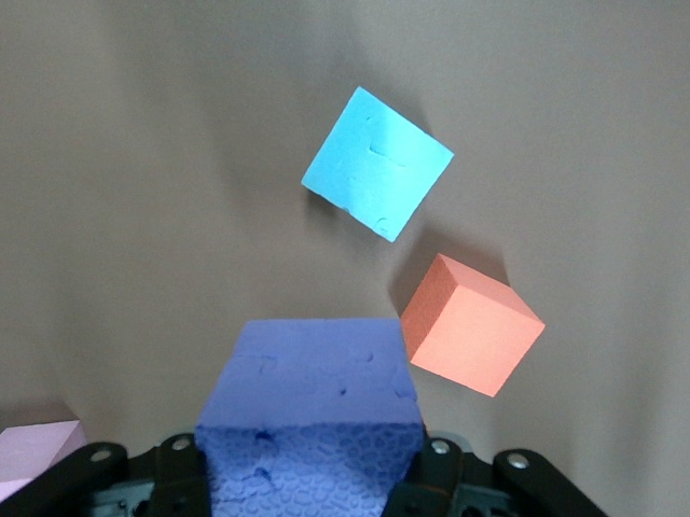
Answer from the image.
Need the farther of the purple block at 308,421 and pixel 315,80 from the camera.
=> Pixel 315,80.
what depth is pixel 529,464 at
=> 10.4 cm.
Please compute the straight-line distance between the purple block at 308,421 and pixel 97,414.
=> 32.7 cm.
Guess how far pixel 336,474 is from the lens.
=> 11.2 cm.
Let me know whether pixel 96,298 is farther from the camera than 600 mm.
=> Nope.
